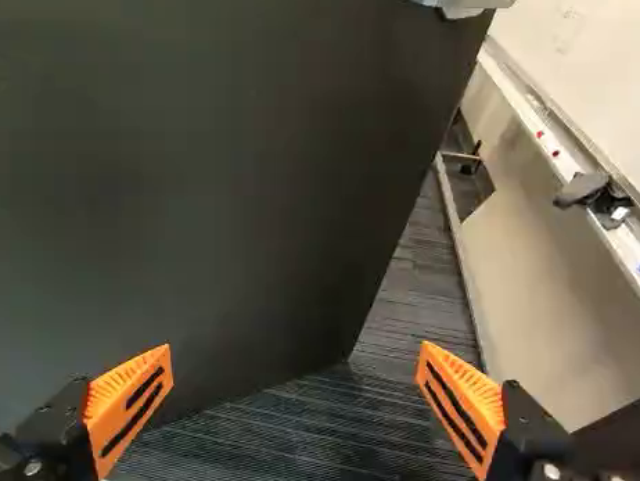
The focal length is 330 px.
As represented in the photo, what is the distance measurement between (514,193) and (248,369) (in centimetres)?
127.7

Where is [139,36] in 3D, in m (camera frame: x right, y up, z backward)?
(-0.175, 0.195, -0.322)

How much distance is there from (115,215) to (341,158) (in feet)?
1.106

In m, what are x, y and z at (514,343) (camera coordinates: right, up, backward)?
(0.624, -0.335, -1.102)

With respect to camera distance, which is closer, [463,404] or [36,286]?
[463,404]

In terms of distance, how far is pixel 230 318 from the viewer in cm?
66.8

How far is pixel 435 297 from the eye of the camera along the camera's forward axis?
1416 mm

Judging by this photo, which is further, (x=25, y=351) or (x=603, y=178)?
(x=603, y=178)

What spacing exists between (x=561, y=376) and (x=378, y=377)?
0.492m

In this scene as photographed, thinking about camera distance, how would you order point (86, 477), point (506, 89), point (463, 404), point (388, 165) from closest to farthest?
point (86, 477) < point (463, 404) < point (388, 165) < point (506, 89)

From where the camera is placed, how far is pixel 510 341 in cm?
112.0

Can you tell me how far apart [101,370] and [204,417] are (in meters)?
0.407

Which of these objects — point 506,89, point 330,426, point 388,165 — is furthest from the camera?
point 506,89

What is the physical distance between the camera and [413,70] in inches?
19.68

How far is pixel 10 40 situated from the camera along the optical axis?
0.902 feet

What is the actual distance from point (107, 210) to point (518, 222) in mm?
1380

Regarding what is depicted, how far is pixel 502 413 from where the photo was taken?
0.411 feet

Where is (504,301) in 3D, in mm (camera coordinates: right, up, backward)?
(647, -221, -1218)

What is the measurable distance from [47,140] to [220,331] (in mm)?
471

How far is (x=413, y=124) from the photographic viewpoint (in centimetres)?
56.4

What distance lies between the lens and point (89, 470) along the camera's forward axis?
10.2 cm

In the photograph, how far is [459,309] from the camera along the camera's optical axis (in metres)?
1.383

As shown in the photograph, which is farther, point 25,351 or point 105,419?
point 25,351
